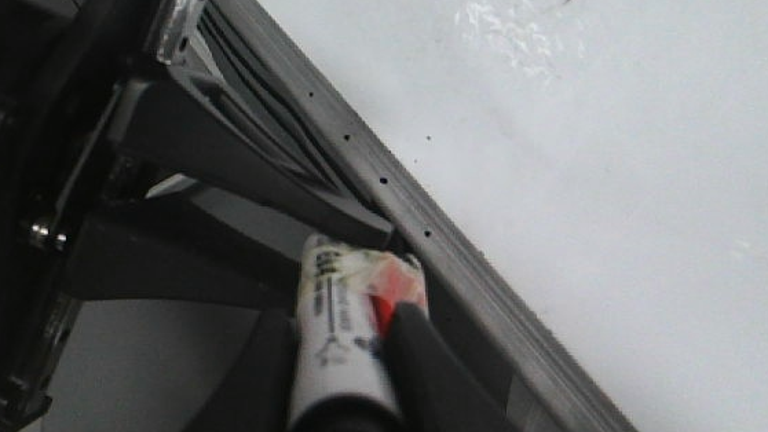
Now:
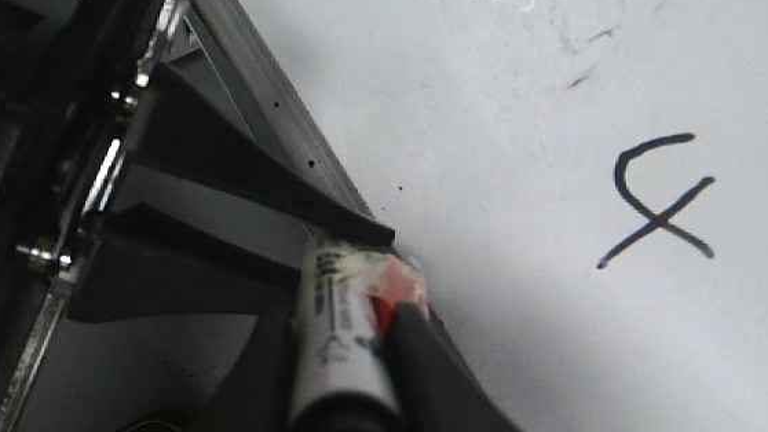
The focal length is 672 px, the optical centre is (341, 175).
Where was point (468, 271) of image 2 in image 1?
[500, 195]
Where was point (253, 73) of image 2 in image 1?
[290, 73]
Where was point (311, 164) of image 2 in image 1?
[347, 138]
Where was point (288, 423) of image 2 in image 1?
on the gripper
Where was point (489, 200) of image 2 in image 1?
[509, 123]
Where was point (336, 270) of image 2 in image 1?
moved
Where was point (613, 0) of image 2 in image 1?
out of view
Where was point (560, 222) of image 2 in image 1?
[576, 124]
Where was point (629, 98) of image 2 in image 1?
out of view
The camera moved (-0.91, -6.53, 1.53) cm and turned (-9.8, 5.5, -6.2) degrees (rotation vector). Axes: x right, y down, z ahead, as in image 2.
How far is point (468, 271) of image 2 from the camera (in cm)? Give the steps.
Match in image 1: (500, 195)
Lens distortion: small
Corrected for the turn = (500, 195) rotated by (9.8, -5.5, 6.2) degrees = (437, 94)
Shift in y = 94 − 271 = -177 px
Pixels from centre = 94 − 175 = -81 px
Depth = (focal length × move down − pixels from centre × move ahead) / shift = (672 × (-6.53) − (-81) × 1.53) / (-177) = (-4388.16 − (-123.93)) / (-177) = -4264.23 / (-177) = 24.1 cm
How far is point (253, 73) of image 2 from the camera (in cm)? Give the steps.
Match in image 1: (290, 73)
Lens distortion: small
Corrected for the turn = (290, 73) rotated by (9.8, -5.5, 6.2) degrees = (239, -60)
Shift in y = -60 − 73 = -133 px
Pixels from centre = -60 − 175 = -235 px
Depth = (focal length × move down − pixels from centre × move ahead) / shift = (672 × (-6.53) − (-235) × 1.53) / (-133) = (-4388.16 − (-359.55)) / (-133) = -4028.61 / (-133) = 30.3 cm
